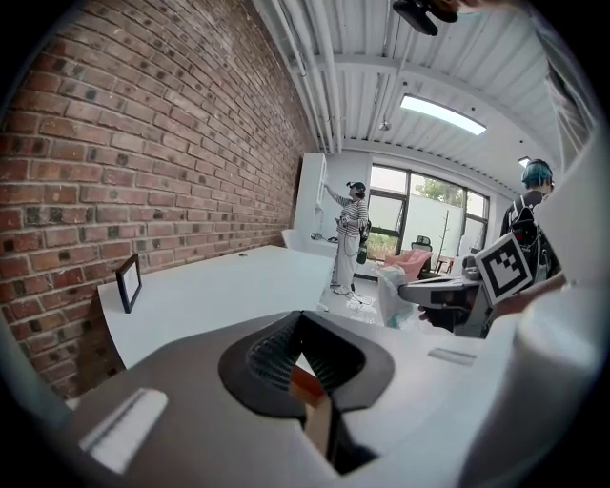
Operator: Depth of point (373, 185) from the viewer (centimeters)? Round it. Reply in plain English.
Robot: From where the picture was taken, point (373, 185) is about 292 cm away.
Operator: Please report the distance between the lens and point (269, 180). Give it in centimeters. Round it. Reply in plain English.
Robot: Measured from the camera, point (269, 180) is 117 cm away.
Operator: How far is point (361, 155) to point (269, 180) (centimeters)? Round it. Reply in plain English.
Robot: The vector from point (361, 155) to point (269, 180) has a length of 257 cm.
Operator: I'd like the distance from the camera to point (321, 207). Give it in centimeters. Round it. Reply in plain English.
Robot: From where the picture was taken, point (321, 207) is about 222 cm away.
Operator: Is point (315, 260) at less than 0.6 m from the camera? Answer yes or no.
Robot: No.
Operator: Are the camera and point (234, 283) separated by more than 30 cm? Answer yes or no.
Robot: Yes.
